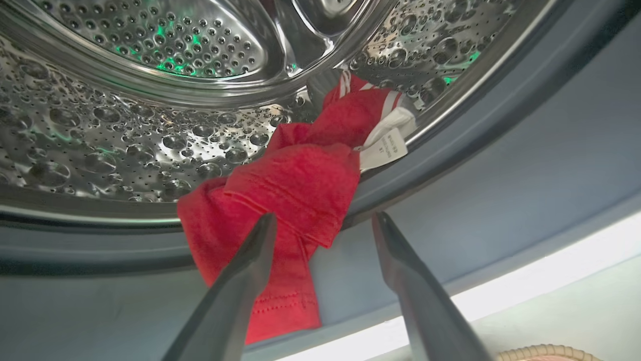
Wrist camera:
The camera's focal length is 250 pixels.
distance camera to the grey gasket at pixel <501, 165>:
4 in
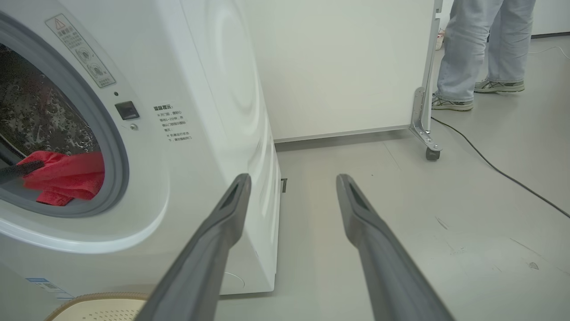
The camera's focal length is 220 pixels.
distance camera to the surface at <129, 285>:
18 in
